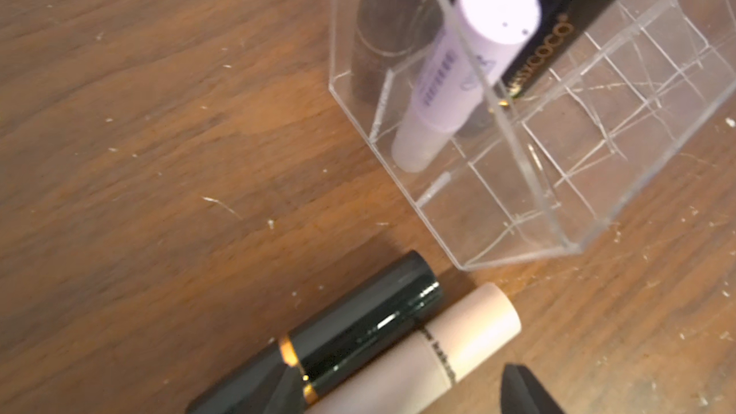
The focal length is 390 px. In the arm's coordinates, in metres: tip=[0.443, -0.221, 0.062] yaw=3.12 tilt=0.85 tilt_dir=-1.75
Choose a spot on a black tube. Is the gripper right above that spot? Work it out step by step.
Black tube: pixel (370, 315)
Going straight down, the gripper lands at: (383, 361)
Gap right in the image ≈ -0.004 m
Gap up in the image ≈ 0.013 m
Image right, in the arm's axes = (cos(yaw), sin(yaw)) = (cos(3.12), sin(3.12)) = (-1.000, 0.022)
Image up, in the arm's axes = (-sin(yaw), cos(yaw)) = (-0.022, -1.000)
Move = gap right × image right + gap up × image up = -0.004 × (-1.000, 0.022) + 0.013 × (-0.022, -1.000) = (0.004, -0.013) m
New position = tip + move = (0.443, -0.221) + (0.004, -0.013) = (0.447, -0.234) m
Distance to move = √(0.004² + (-0.013)²) = 0.014 m
Lined up (within 0.02 m)? 0.014 < 0.02, so yes
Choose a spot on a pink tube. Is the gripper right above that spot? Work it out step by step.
Pink tube: pixel (466, 334)
Going straight down, the gripper lands at: (383, 361)
Gap right in the image ≈ 0.026 m
Gap up in the image ≈ 0.008 m
Image right, in the arm's axes = (cos(yaw), sin(yaw)) = (cos(3.12), sin(3.12)) = (-1.000, 0.022)
Image up, in the arm's axes = (-sin(yaw), cos(yaw)) = (-0.022, -1.000)
Move = gap right × image right + gap up × image up = 0.026 × (-1.000, 0.022) + 0.008 × (-0.022, -1.000) = (-0.026, -0.007) m
New position = tip + move = (0.443, -0.221) + (-0.026, -0.007) = (0.417, -0.228) m
Distance to move = √((-0.026)² + (-0.007)²) = 0.027 m
Lined up (within 0.02 m)? 0.027 ≥ 0.02, so no
